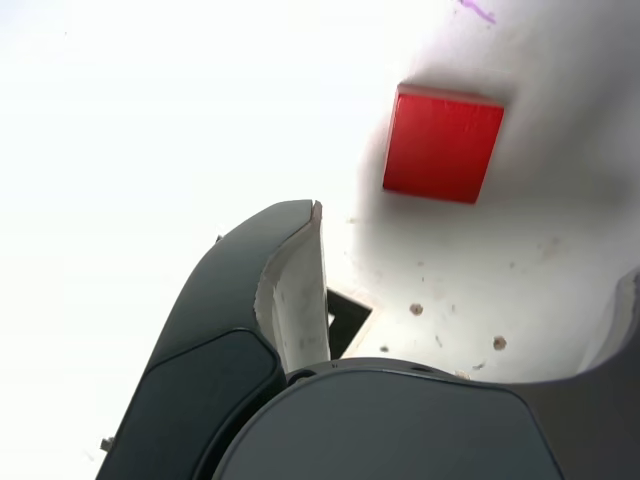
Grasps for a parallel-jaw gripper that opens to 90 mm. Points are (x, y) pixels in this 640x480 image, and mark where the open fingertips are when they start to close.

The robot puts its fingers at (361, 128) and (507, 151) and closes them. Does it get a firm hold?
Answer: Yes

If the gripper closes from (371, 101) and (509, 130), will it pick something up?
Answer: Yes

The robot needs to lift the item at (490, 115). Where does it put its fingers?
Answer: [[365, 132], [503, 146]]

